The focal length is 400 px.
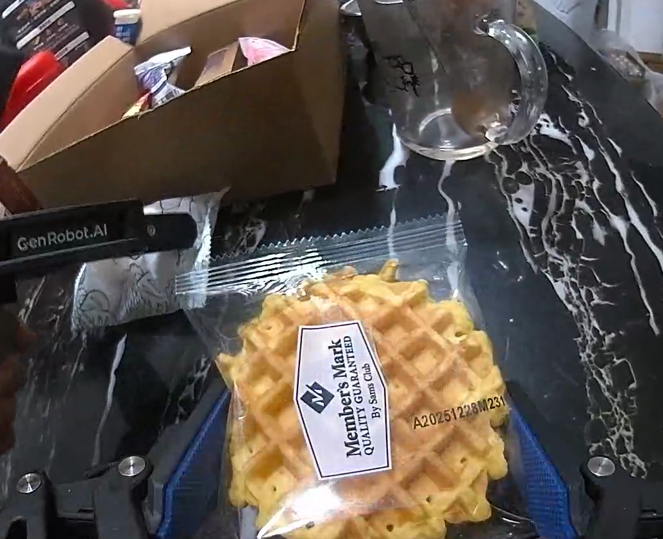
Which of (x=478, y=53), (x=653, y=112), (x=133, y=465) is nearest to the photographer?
(x=133, y=465)

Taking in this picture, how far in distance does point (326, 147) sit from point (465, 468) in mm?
183

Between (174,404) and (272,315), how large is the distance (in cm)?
9.4

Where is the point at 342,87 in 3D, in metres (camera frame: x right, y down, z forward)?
(0.007, -0.145, 0.291)

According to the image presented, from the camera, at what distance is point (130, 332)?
208 millimetres

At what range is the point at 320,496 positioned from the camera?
0.275ft

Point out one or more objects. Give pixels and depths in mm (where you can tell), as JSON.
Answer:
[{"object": "clear-wrapped yellow waffle", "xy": [368, 403]}, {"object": "box", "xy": [222, 140], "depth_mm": 205}, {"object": "red container", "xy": [29, 75]}, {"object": "white bag", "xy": [118, 287], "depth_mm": 189}, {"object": "glass mug", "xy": [458, 64]}]

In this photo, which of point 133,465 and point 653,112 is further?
point 653,112

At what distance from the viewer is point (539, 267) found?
0.530 feet

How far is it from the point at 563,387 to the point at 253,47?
1.172 ft

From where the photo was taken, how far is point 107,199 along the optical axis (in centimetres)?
24.2

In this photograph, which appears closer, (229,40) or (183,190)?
(183,190)

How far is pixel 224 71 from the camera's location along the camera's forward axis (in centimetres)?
29.6

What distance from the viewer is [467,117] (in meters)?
0.190

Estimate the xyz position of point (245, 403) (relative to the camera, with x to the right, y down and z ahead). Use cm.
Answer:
(-2.3, 3.6, 10.0)

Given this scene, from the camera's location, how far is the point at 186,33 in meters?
0.360

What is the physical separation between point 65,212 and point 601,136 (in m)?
0.292

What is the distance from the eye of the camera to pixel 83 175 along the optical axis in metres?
0.222
